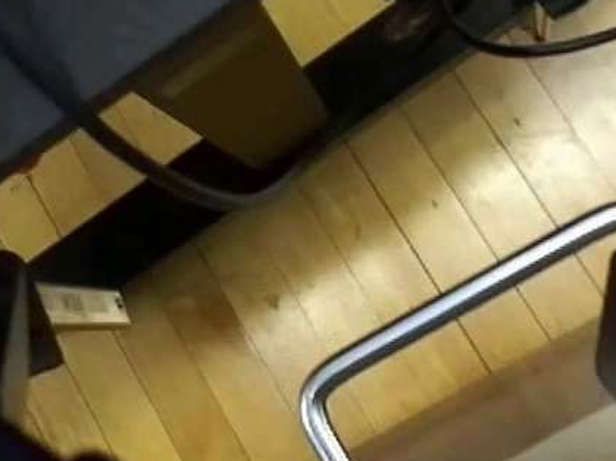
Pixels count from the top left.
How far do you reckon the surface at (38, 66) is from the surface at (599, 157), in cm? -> approximately 79.1 centimeters
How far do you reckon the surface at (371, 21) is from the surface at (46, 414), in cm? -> approximately 47.8 centimeters
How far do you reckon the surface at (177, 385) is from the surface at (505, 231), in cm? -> approximately 32.6 centimeters
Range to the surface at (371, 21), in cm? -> approximately 95.6 centimeters
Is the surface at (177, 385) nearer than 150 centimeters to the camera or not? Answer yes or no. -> yes
